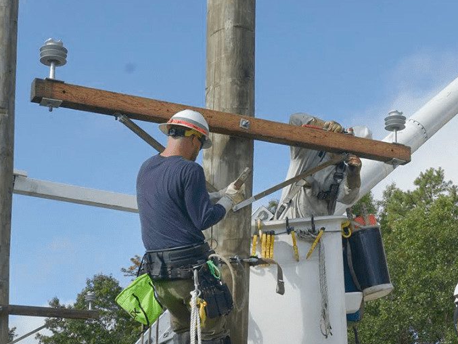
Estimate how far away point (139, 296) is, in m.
6.008
